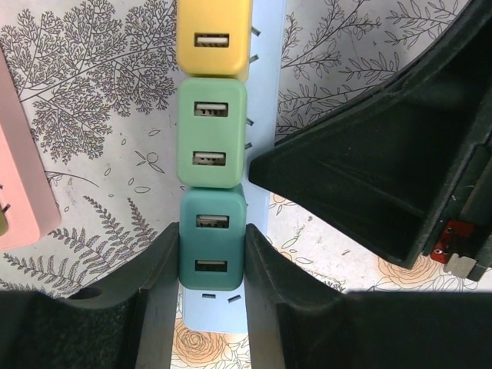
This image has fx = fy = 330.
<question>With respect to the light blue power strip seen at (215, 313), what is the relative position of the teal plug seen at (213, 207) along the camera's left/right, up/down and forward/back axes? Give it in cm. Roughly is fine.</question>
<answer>0 left, then 6 up, then 6 back</answer>
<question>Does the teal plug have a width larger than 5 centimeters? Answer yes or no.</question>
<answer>No.</answer>
